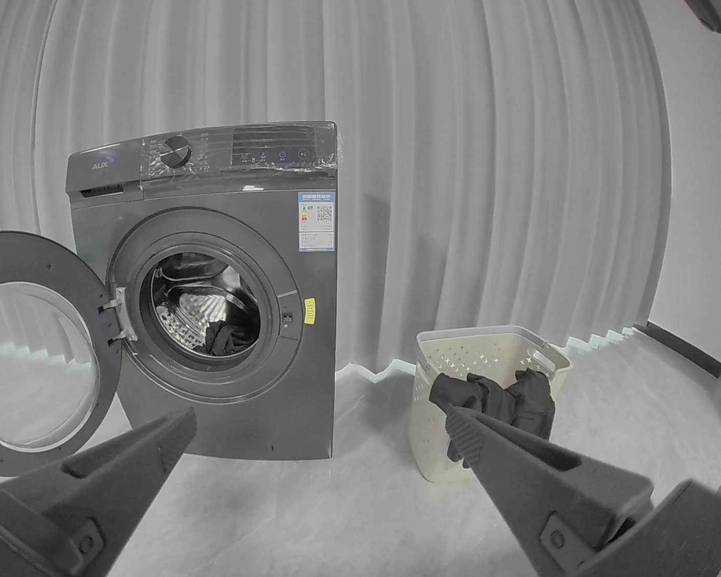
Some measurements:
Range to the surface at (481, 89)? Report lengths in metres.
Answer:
Estimated at 0.830 m.
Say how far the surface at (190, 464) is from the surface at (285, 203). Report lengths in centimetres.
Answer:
That's roughly 77.2 cm.
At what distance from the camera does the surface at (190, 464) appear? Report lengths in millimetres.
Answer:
Approximately 595 mm.
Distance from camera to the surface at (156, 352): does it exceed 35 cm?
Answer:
yes
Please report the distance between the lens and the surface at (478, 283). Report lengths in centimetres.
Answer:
106.9 cm from the camera.
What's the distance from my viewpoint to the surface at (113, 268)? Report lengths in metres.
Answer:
0.430 m or so.
